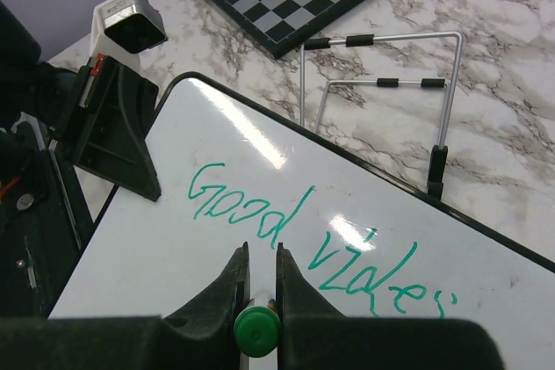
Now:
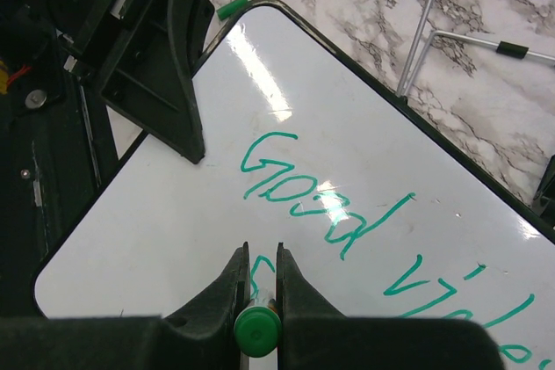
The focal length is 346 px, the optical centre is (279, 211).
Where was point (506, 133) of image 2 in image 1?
[397, 143]
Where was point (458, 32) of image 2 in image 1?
[347, 78]
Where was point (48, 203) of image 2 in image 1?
[42, 284]
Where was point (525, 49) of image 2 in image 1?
[396, 80]
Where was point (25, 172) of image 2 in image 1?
[20, 262]
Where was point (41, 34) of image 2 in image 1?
[26, 150]
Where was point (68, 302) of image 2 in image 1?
hidden
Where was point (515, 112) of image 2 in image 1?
[400, 126]
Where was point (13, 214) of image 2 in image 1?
[12, 300]
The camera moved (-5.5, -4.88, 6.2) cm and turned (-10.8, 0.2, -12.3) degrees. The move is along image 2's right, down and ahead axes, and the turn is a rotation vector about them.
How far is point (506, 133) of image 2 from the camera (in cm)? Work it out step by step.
In image 1: (397, 143)
Lens distortion: small
With the camera's turn undone = (397, 143) rotated by (10.8, -0.2, 12.3) degrees = (421, 101)
Parallax in x = 421 − 506 = -85 px
Pixels from centre = 421 − 279 = 142 px
Depth = (focal length × move right − pixels from centre × move ahead) / parallax = (346 × (-5.5) − 142 × 6.2) / (-85) = (-1903 − 880.4) / (-85) = -2783.4 / (-85) = 32.7 cm
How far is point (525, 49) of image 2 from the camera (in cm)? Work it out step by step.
In image 1: (396, 80)
Lens distortion: small
With the camera's turn undone = (396, 80) rotated by (10.8, -0.2, 12.3) degrees = (440, 31)
Parallax in x = 440 − 525 = -85 px
Pixels from centre = 440 − 279 = 161 px
Depth = (focal length × move right − pixels from centre × move ahead) / parallax = (346 × (-5.5) − 161 × 6.2) / (-85) = (-1903 − 998.2) / (-85) = -2901.2 / (-85) = 34.1 cm
